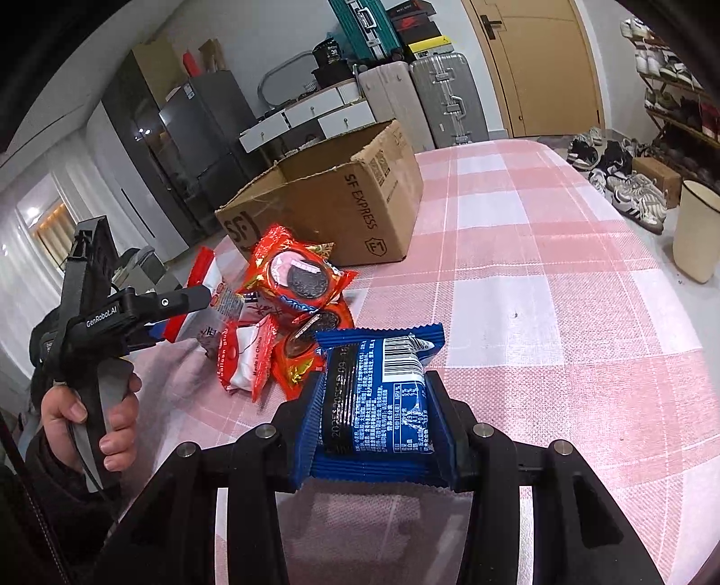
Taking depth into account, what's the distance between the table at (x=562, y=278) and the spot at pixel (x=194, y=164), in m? approx 3.014 meters
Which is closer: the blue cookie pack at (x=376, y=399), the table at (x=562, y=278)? That would be the blue cookie pack.
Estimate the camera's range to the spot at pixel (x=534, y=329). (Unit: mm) 172 millimeters.
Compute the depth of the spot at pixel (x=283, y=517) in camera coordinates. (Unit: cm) The spot at pixel (x=283, y=517) sits about 14.1 centimeters away.
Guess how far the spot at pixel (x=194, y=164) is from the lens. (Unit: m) Estimated at 2.027 meters.
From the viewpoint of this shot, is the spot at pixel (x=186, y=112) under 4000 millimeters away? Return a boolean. True
